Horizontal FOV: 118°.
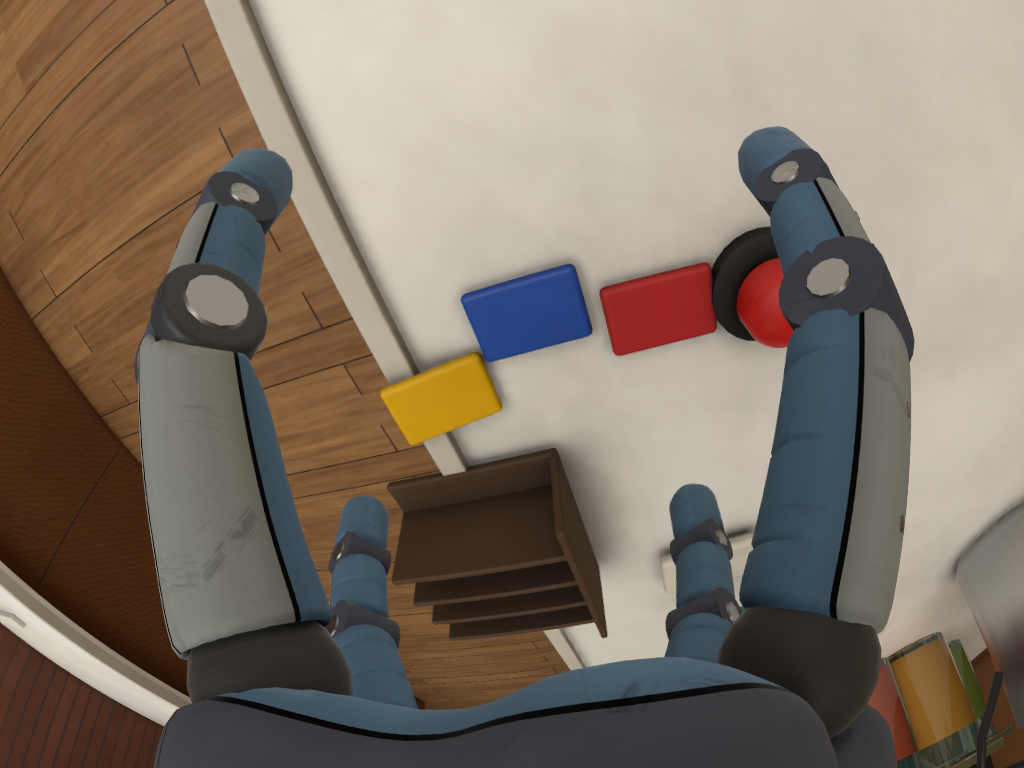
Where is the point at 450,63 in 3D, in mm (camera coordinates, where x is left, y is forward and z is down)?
(31, 209, -159)

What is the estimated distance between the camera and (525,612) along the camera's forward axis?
1.218 ft

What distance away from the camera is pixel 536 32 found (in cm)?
20.0

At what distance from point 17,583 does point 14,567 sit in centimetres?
9.1

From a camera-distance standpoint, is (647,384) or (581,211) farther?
(647,384)

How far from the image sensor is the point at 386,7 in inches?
7.45

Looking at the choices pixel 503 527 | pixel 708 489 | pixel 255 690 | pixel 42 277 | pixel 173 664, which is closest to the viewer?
pixel 255 690

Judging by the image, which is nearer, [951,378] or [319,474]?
[951,378]

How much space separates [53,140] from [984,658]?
402.3 centimetres

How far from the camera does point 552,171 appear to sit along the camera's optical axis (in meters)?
0.245

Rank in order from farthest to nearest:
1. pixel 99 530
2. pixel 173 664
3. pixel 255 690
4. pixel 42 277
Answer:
pixel 173 664, pixel 99 530, pixel 42 277, pixel 255 690

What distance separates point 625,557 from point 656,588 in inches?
3.38

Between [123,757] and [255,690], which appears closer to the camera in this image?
[255,690]

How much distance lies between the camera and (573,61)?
208 millimetres

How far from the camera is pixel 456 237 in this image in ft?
0.879

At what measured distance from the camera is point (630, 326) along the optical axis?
0.294 metres

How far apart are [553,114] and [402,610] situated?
8.645 feet

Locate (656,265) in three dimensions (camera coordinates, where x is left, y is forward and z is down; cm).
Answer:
(-8.5, 27.7, -7.0)

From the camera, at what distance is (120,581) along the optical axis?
1465mm

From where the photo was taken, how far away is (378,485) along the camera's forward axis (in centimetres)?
177.7

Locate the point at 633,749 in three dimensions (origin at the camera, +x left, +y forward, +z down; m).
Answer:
(-0.007, 0.023, 0.022)

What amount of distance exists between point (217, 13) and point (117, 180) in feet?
4.525

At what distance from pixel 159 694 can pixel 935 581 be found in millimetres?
2482
